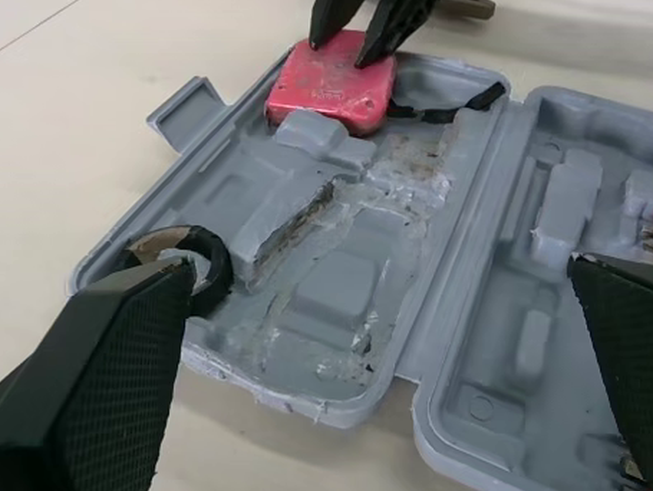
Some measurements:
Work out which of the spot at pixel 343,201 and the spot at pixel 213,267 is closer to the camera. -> The spot at pixel 213,267
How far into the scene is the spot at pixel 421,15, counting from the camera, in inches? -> 11.2 in
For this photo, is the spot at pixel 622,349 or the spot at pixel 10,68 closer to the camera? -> The spot at pixel 622,349
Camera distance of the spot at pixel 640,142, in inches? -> 10.2 in
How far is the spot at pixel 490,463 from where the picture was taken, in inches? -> 6.0 in
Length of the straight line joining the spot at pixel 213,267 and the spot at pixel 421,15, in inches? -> 6.8 in
